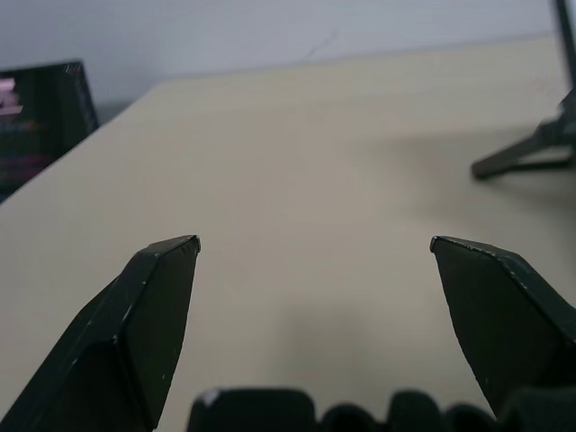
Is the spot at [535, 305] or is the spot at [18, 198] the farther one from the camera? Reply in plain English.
Comparing the spot at [18, 198] and the spot at [535, 305], the more distant object is the spot at [18, 198].
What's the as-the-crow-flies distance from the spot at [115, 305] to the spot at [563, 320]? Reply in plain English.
From the spot at [115, 305] to the spot at [563, 320] it is 7.9 cm.
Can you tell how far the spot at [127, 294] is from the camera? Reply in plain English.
The camera depth at the spot at [127, 294] is 6.5 cm.
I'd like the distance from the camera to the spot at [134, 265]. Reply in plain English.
The spot at [134, 265] is at a depth of 7.2 cm.
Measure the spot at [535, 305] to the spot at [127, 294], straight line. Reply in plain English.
The spot at [535, 305] and the spot at [127, 294] are 7.5 cm apart.
